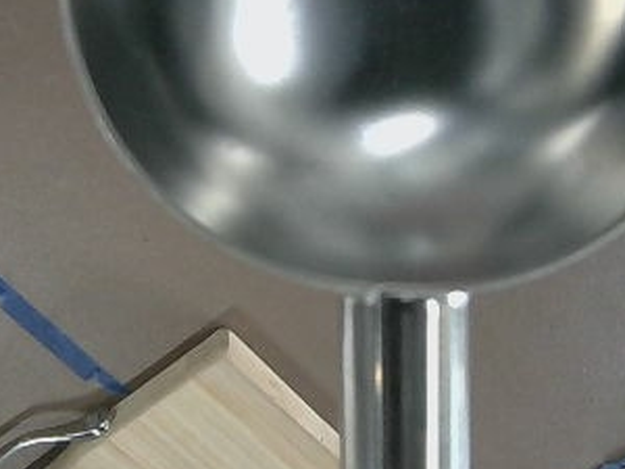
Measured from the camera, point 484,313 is 16.2 inches away.
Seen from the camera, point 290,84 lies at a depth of 3.7 inches.
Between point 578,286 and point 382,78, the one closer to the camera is point 382,78.
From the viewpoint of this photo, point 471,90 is 3.7 inches away.
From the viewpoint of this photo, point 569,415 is 17.4 inches away.
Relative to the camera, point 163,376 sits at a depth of 15.9 inches.
